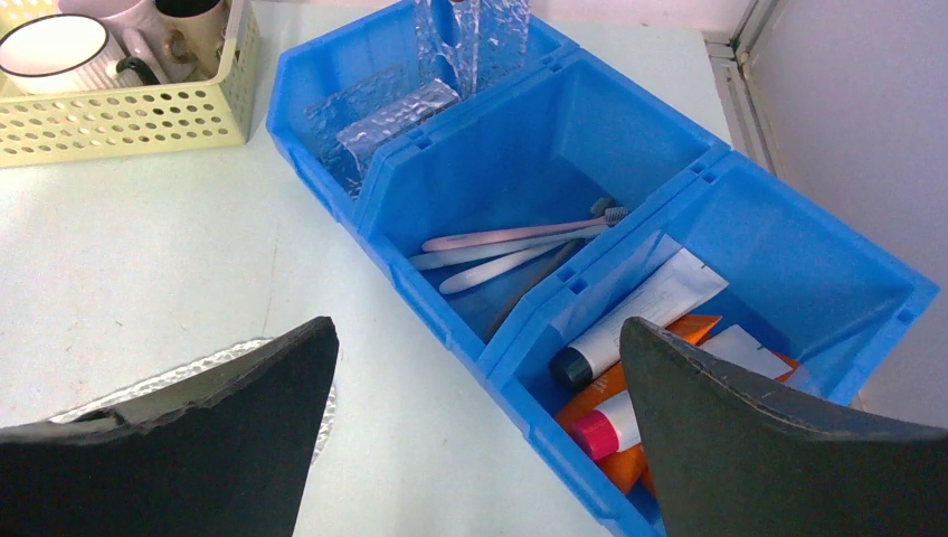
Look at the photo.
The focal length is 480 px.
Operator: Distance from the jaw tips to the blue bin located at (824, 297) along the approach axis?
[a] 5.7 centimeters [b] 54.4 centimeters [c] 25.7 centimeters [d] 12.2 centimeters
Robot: d
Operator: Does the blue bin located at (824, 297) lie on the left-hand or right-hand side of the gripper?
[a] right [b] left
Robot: a
